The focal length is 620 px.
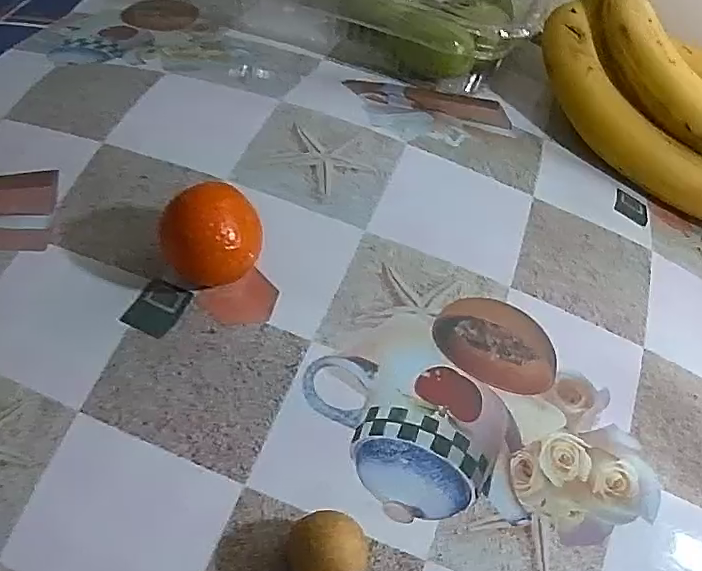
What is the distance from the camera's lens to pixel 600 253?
11.06 inches

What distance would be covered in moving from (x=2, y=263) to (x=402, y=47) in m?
0.238

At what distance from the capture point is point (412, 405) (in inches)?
8.69

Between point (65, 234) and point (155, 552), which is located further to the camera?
point (65, 234)

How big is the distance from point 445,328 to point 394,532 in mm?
86

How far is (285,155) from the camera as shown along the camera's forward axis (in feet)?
0.939

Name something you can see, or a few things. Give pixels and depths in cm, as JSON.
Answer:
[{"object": "orange", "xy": [210, 233], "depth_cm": 21.7}]

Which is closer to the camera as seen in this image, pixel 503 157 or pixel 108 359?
pixel 108 359

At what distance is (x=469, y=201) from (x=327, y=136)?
7.5 cm

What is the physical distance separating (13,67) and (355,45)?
203 mm

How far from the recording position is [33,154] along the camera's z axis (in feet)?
0.892

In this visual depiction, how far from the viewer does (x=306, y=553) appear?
0.545 ft

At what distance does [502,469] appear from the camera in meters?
0.210

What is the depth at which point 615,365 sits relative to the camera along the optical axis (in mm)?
245

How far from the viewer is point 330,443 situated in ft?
0.683

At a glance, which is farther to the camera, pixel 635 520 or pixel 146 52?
pixel 146 52

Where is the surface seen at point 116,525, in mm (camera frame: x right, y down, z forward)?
(-77, 77, 180)

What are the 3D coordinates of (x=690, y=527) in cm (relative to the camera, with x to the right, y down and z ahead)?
(14.0, 8.9, 20.7)
